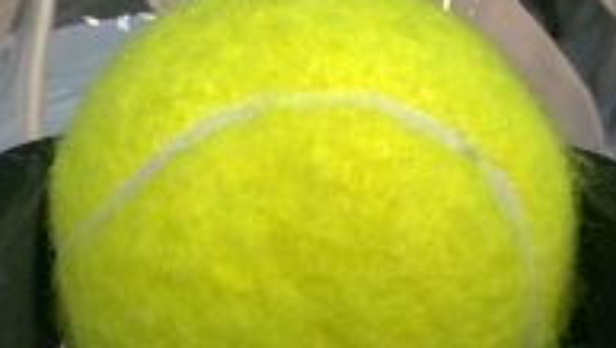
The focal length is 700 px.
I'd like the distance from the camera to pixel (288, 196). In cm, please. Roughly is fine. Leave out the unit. 5
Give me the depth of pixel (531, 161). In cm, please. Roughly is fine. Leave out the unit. 6
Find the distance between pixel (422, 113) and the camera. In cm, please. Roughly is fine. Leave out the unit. 6
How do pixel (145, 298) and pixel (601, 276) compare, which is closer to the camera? pixel (145, 298)
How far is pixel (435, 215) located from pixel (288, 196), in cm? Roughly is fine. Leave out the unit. 1
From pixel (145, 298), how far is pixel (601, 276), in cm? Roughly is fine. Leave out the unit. 5
